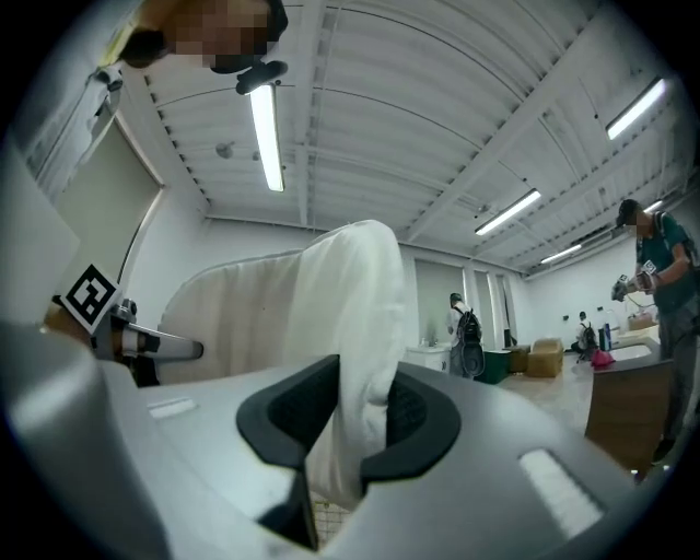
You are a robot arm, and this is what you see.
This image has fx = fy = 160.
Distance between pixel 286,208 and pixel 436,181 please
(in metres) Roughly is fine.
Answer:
2.42
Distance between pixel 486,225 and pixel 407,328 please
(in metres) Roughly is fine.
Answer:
2.17
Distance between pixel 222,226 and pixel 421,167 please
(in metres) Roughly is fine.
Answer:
3.40
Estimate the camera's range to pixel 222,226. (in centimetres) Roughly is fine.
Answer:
255
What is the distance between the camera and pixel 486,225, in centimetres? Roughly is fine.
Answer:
214
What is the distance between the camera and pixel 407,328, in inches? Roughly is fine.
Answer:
109
